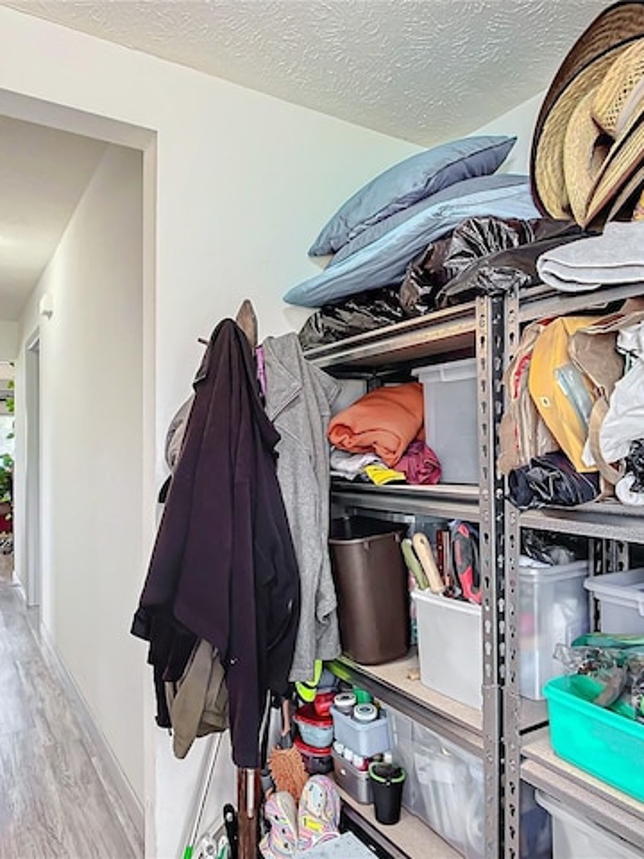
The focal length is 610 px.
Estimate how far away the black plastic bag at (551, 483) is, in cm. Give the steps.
Edge pixels: (505, 485), (595, 482)
Physical span ≈ 14.6 cm
Span in the image = sqrt((595 - 505)^2 + (485 - 482)^2) = 90 px
Distance = focal length * physical span / span in the image = 610 * 14.6 / 90 = 99.0 cm
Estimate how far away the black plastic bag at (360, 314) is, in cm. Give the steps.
Edge pixels: (298, 333), (401, 301)
Physical span ≈ 28.9 cm
Span in the image = sqrt((401 - 298)^2 + (333 - 301)^2) = 108 px
Distance = focal length * physical span / span in the image = 610 * 28.9 / 108 = 163.2 cm
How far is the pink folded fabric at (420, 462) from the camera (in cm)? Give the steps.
Edge pixels: (406, 449), (439, 482)
Physical span ≈ 11.3 cm
Span in the image = sqrt((439 - 406)^2 + (482 - 449)^2) = 47 px
Distance = focal length * physical span / span in the image = 610 * 11.3 / 47 = 146.7 cm
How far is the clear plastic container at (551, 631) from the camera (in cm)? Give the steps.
Edge pixels: (536, 560), (536, 701)
Physical span ≈ 27.9 cm
Span in the image = 701 - 560 = 141 px
Distance = focal length * physical span / span in the image = 610 * 27.9 / 141 = 120.7 cm
